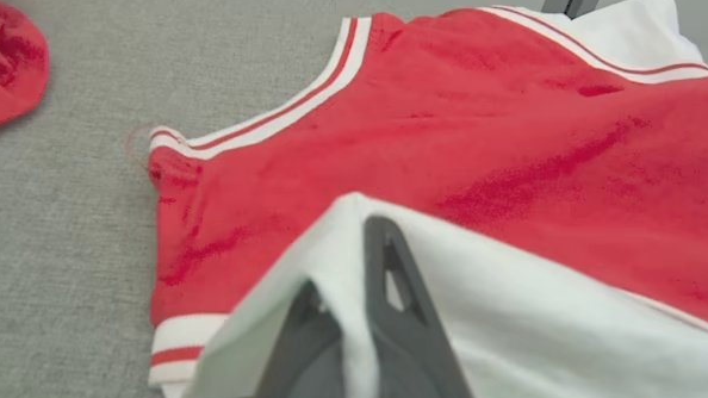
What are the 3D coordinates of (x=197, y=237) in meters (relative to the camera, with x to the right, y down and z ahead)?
(-0.043, 0.011, 0.164)

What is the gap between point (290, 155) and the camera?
7.58 inches

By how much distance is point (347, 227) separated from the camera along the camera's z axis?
0.325 ft

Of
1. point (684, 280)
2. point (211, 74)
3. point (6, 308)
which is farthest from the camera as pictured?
point (211, 74)

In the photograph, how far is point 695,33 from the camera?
697 millimetres

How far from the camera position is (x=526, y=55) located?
0.980ft

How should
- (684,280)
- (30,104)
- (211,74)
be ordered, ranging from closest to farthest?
1. (684,280)
2. (30,104)
3. (211,74)

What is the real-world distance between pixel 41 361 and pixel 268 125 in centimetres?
11.4

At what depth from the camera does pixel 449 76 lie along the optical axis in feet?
0.91

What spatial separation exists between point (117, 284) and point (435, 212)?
0.314 ft

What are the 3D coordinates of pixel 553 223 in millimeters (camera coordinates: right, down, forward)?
(67, 8, 194)

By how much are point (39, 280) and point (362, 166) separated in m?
0.10

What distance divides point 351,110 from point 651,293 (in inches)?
5.11

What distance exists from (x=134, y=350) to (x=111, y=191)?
0.06 metres

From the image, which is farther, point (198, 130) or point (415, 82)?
point (415, 82)

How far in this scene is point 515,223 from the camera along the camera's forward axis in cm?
18.9

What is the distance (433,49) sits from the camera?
0.29m

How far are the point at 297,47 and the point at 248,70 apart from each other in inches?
1.44

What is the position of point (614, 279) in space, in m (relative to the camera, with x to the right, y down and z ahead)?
(0.082, 0.026, 0.180)

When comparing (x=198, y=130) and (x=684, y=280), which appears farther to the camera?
(x=198, y=130)

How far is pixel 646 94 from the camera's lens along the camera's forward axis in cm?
21.6

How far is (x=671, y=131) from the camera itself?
0.21 metres

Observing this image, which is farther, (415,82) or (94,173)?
(415,82)
